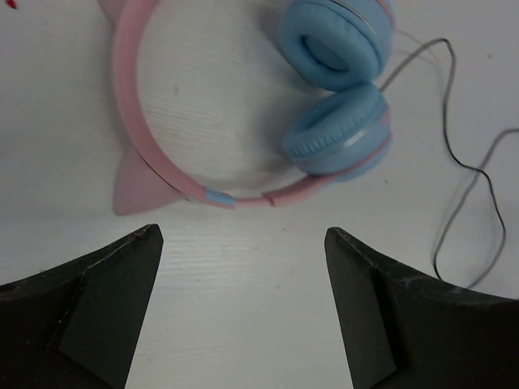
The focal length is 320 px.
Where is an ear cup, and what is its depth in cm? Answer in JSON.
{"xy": [337, 44], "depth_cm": 20.8}
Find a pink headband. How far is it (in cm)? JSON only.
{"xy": [152, 182], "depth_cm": 23.2}
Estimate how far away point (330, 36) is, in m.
0.204
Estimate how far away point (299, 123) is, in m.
0.248
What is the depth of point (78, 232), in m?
0.214
